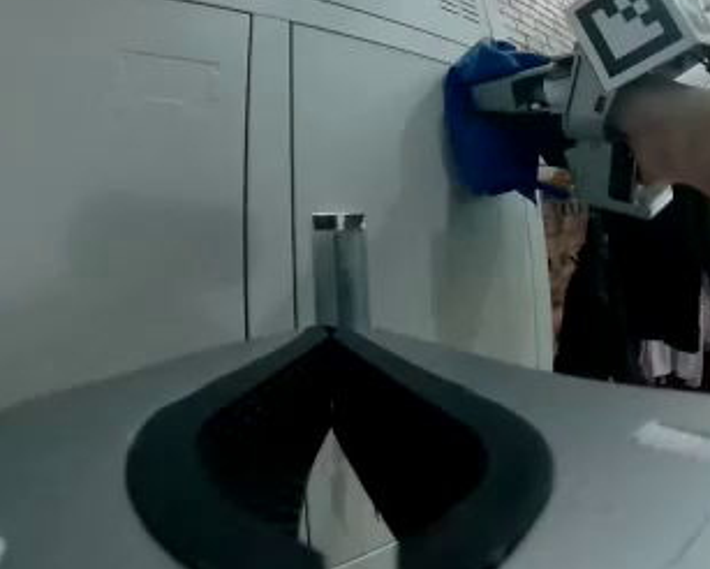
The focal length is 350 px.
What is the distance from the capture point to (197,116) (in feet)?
0.601

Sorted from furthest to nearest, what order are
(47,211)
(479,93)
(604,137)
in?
(479,93)
(604,137)
(47,211)

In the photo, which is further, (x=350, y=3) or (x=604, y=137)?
(x=350, y=3)

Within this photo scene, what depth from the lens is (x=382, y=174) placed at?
25.4 cm

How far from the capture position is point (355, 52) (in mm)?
236

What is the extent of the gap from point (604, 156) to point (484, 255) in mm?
136

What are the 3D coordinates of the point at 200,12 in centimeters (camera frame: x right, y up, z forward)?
(-10.7, 17.7, 17.2)

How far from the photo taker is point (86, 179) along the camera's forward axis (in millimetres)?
157

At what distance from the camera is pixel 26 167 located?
0.139 m

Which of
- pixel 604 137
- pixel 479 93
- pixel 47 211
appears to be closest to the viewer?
pixel 47 211

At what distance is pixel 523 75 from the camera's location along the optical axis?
0.219 m

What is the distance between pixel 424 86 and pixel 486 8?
19.9 centimetres

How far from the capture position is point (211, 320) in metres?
0.201

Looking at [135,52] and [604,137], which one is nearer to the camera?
[135,52]

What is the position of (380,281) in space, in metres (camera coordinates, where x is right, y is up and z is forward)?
(0.018, 0.002, 0.259)

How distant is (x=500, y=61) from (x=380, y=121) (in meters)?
0.113

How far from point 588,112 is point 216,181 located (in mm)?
241

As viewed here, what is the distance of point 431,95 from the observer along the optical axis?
0.914 ft

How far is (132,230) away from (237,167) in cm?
7.2

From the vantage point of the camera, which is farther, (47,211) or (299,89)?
(299,89)

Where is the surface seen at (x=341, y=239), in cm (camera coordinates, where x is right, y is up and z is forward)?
(-0.9, 3.0, 24.0)

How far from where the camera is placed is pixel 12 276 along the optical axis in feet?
0.471

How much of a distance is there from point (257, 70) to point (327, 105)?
0.057 m
